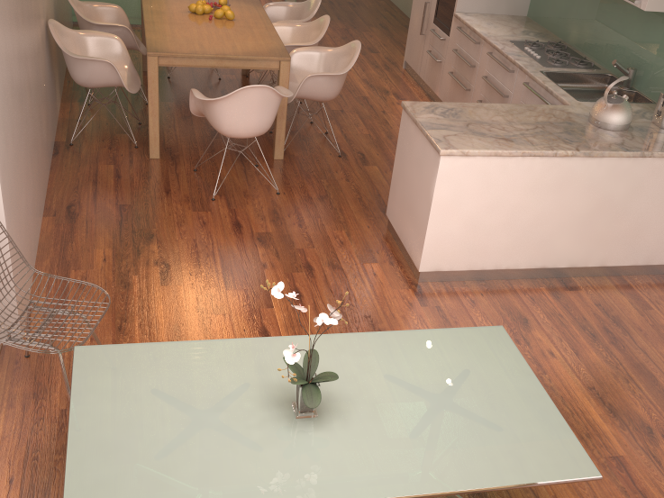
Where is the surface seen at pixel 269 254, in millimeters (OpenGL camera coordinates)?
(-393, -36, -5040)

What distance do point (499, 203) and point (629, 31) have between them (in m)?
2.15

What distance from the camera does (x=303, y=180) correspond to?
6.03 metres

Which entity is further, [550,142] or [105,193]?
[105,193]

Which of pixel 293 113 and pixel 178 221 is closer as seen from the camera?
pixel 178 221

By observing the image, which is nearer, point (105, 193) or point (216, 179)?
point (105, 193)

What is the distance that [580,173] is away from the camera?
4.75 m

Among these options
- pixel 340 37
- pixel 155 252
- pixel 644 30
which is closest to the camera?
pixel 155 252

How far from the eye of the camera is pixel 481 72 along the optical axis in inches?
267

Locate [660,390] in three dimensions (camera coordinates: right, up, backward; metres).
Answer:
(1.77, -0.76, -4.23)

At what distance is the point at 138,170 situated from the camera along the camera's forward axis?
19.3 feet

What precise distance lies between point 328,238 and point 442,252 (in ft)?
2.77

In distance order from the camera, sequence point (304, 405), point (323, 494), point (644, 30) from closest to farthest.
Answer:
point (323, 494) < point (304, 405) < point (644, 30)

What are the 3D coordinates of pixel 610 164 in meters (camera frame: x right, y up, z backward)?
(1.66, 0.50, -4.76)

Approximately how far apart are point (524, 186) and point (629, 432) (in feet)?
5.09

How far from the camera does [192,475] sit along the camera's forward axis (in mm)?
2637

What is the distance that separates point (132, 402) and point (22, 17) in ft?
8.94

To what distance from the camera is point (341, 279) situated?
4.87 meters

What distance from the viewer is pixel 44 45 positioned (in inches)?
226

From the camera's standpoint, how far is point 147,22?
6296mm

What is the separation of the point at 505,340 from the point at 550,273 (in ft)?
5.76

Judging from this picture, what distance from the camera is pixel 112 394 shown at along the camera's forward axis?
2944mm

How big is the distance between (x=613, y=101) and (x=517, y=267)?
1.18 meters
